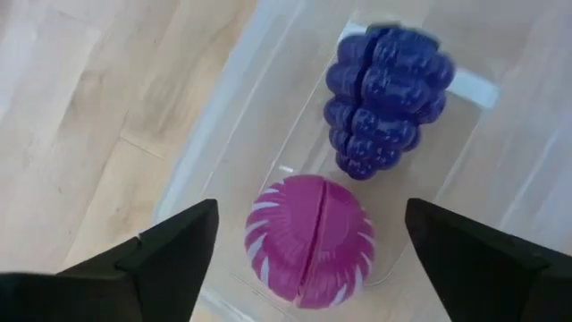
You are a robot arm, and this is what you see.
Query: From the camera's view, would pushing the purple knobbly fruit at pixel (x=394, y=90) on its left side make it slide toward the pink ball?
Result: No
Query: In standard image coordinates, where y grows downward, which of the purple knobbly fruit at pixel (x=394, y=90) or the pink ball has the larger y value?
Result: The pink ball
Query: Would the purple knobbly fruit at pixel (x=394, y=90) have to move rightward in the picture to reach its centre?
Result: No
